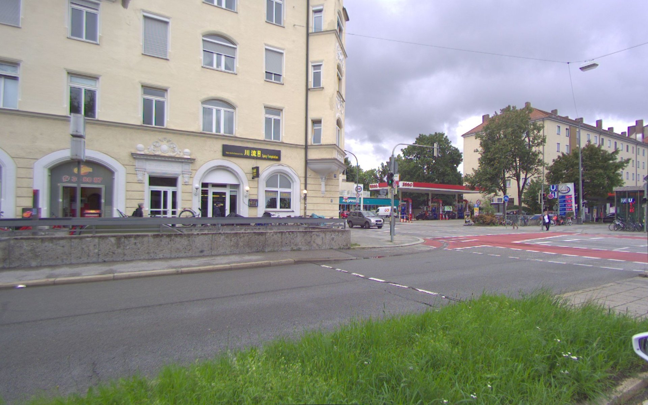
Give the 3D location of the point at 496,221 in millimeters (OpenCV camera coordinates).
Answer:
(17444, 1633, 34056)

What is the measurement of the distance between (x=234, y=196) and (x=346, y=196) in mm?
51300

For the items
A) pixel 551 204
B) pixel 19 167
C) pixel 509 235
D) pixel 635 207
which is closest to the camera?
pixel 19 167

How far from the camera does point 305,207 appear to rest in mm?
21415

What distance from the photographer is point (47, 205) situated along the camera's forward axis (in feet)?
49.3

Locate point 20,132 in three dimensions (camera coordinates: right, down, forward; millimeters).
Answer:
(-13208, -3015, 14318)

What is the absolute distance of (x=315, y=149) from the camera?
21.2 m

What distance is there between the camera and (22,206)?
13594 millimetres

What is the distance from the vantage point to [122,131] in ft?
53.4

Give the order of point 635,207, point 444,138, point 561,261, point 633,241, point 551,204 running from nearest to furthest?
point 561,261 → point 633,241 → point 635,207 → point 551,204 → point 444,138

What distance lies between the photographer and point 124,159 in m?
16.3

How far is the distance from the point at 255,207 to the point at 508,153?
3721 centimetres

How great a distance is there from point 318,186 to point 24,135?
14.7 metres

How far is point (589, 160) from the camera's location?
46857mm

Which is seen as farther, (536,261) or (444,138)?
(444,138)

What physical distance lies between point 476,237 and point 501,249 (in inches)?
204

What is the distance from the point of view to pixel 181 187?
17613 mm

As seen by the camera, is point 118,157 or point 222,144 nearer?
point 118,157

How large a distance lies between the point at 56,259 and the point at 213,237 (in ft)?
12.7

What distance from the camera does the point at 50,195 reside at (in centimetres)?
1512

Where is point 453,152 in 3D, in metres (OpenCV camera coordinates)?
(27.97, -11.22, 73.41)

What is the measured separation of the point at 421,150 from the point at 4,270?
241 ft
